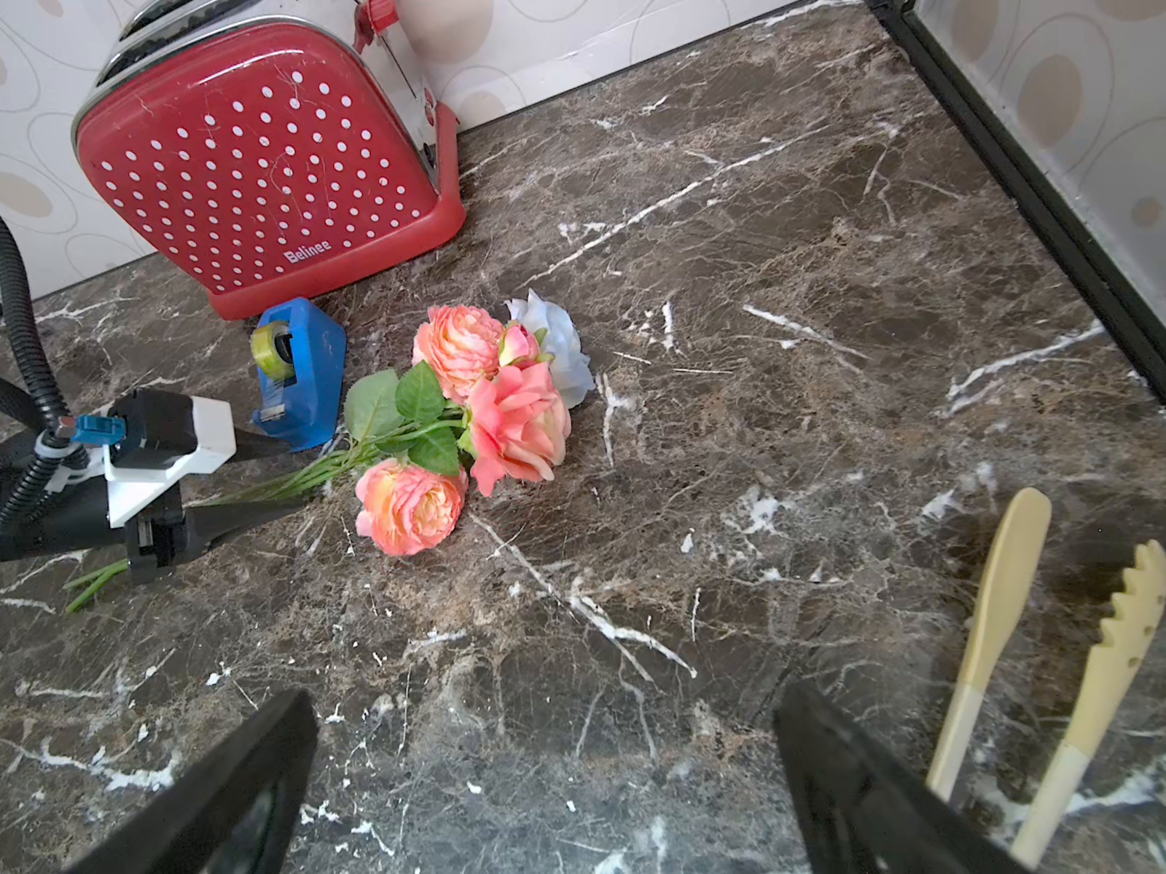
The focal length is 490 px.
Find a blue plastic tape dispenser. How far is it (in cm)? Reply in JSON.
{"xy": [296, 341], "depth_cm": 41.0}
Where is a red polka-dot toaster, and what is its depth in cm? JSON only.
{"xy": [262, 132], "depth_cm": 35.6}
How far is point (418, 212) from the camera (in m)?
0.431
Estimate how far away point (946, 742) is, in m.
0.216
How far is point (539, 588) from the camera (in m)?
0.315
